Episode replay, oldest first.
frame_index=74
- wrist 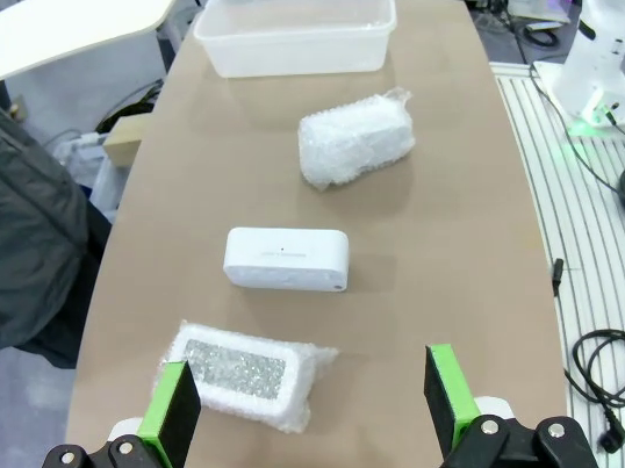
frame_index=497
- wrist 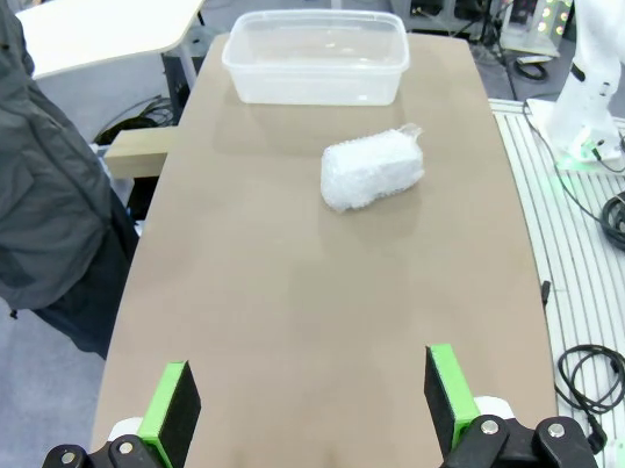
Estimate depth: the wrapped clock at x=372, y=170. Approximately 22.5 inches.
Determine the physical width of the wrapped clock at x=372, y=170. About 3.6 inches, judging by the image.
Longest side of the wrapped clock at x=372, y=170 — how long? Around 6.1 inches, longest side.
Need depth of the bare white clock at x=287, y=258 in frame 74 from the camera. I'd estimate 17.3 inches.
